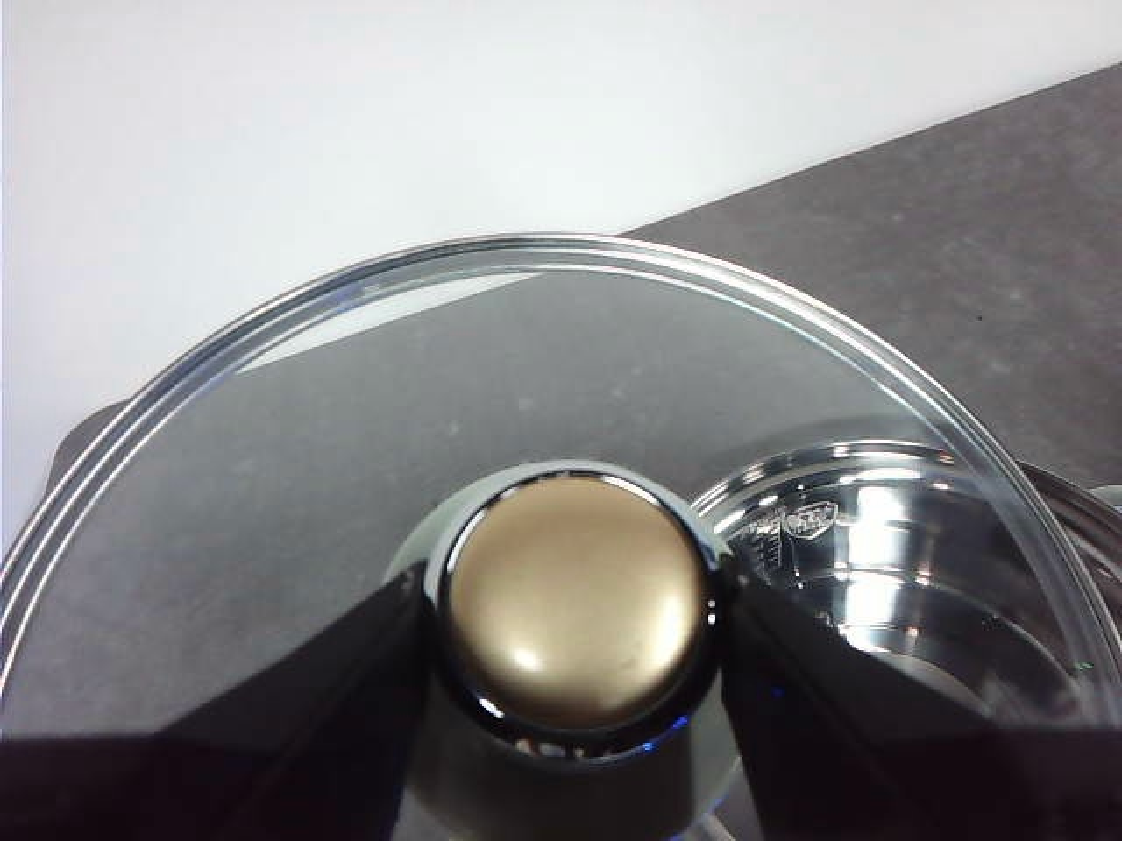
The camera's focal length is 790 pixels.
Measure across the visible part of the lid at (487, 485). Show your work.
Physical span ≈ 21.0 cm
Opposite edges: (54, 490), (1025, 479)
Apparent span = √((1025 - 54)² + (490 - 479)²) = 971 px
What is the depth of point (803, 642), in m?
0.10
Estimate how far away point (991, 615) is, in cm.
35.3
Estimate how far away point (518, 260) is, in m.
0.19
